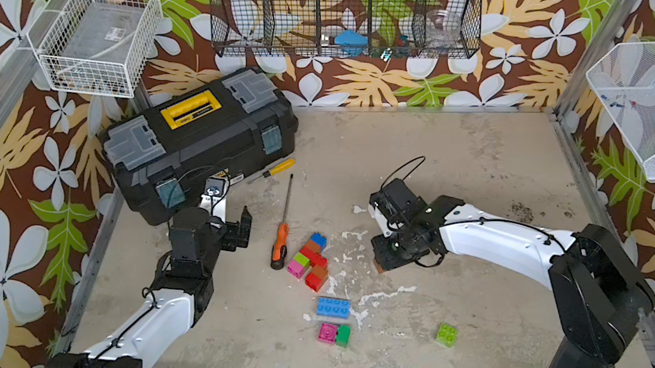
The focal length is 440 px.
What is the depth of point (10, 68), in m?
0.717
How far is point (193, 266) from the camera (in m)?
0.678
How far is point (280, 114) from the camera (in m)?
0.997
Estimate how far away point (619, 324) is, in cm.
46.9
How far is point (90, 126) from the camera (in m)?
1.003
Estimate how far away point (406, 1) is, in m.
0.973
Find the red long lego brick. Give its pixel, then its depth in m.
(315, 258), 0.923 m
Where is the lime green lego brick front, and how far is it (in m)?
(447, 335), 0.837 m
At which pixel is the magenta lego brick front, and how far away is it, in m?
(327, 333), 0.835 m
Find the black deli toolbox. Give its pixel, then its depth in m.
(175, 153), 0.903 m
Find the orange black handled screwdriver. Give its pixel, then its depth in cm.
(279, 252), 92.8 cm
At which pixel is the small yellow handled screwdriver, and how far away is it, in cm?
(276, 169), 109.0 cm
